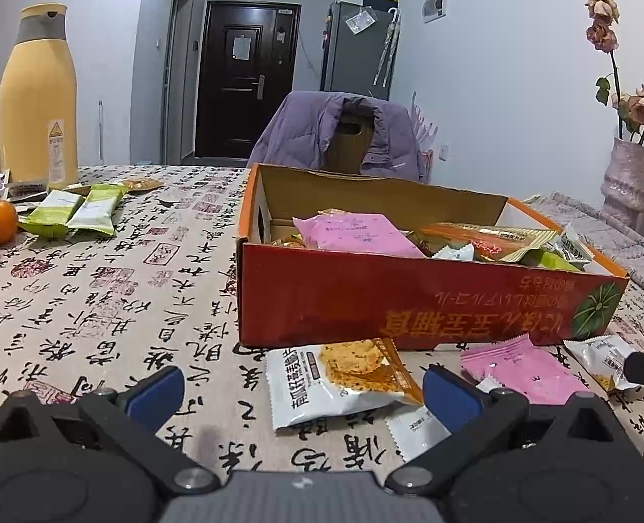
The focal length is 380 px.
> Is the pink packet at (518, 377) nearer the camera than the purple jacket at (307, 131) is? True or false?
True
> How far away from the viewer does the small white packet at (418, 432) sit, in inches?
Looks like 6.7 in.
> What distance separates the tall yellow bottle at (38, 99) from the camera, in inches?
Roughly 15.3 in from the viewpoint.
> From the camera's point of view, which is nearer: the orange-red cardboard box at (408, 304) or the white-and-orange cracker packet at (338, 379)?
It looks like the white-and-orange cracker packet is nearer.
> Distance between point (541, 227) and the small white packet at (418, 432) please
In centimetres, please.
roughly 32.0 cm
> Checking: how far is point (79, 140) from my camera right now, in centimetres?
I'd estimate 227.9 cm.
